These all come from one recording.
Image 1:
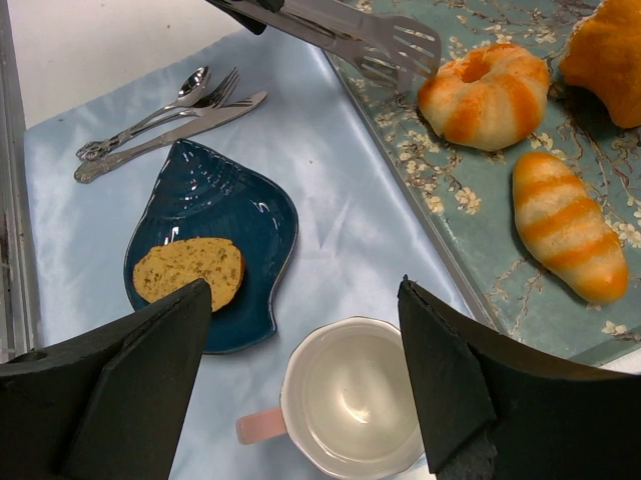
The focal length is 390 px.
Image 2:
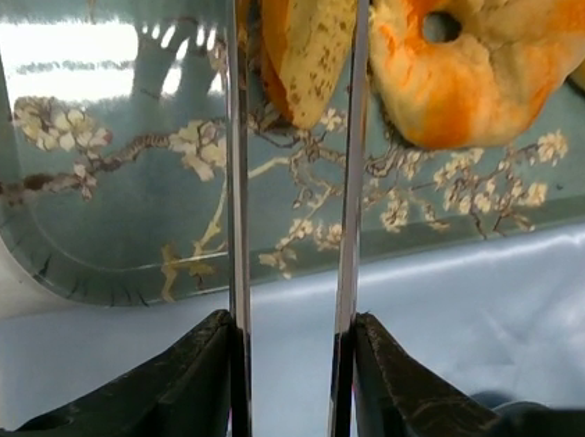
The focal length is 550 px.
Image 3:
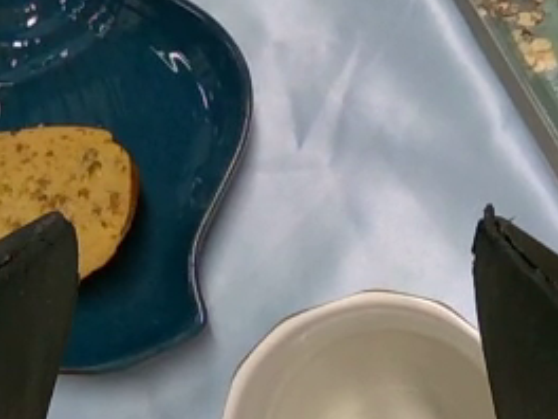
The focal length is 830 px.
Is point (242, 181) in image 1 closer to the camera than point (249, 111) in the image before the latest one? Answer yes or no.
No.

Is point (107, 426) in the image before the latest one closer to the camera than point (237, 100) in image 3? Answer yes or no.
Yes.

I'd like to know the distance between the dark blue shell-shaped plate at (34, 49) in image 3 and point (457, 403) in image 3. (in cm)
24.3

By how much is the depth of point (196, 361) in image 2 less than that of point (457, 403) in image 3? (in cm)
13.5

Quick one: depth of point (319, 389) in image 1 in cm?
22.8

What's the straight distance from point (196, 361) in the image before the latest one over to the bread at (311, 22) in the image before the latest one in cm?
14.5

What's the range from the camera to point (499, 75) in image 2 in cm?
24.3

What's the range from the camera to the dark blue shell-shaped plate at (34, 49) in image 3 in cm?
37.1

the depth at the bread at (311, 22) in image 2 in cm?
20.7

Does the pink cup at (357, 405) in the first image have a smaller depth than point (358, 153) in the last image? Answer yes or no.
Yes.

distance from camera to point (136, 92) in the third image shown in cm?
35.4

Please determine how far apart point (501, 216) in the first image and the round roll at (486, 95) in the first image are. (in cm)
10.2

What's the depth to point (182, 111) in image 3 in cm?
34.4

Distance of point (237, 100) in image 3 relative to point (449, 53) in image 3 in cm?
9.3

